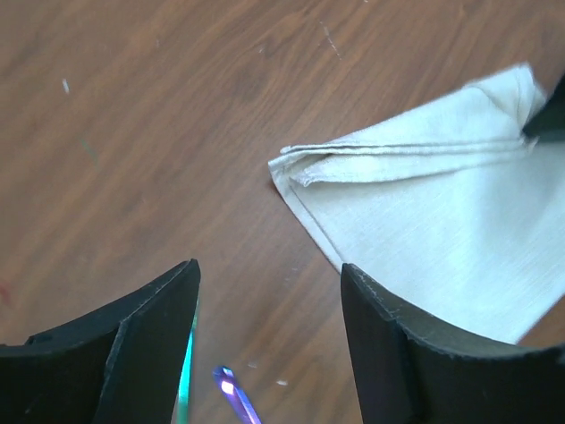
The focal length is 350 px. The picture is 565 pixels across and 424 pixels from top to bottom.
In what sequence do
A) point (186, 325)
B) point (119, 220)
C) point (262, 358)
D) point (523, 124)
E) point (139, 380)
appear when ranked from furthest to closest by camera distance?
point (523, 124) > point (119, 220) > point (262, 358) > point (186, 325) > point (139, 380)

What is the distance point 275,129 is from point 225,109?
0.157 ft

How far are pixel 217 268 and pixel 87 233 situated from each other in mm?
110

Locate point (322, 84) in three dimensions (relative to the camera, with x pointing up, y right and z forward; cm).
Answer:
(11.6, 3.6, 31.6)

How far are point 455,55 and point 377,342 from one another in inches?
12.98

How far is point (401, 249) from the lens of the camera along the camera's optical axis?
0.284 m

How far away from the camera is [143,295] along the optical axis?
10.3 cm

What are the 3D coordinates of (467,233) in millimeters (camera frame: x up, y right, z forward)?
(-18, 154, 287)

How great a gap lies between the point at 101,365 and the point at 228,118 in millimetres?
263

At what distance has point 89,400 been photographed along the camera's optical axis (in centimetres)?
6.6

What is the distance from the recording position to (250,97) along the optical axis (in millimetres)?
312

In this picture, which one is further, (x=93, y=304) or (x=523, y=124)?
(x=523, y=124)

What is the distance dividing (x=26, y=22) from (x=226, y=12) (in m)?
0.183

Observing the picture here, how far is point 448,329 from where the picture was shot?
0.080m

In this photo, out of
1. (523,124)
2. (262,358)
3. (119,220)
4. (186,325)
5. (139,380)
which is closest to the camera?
(139,380)

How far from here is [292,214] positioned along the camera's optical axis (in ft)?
0.949

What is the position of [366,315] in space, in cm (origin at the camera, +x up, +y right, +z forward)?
(-3.1, 2.5, 10.3)

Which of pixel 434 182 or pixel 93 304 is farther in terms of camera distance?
pixel 434 182

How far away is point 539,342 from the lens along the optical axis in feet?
0.890

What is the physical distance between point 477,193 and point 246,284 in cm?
21.0

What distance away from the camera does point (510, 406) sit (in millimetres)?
43

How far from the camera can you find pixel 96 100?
0.308 metres

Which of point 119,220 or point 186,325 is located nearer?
point 186,325
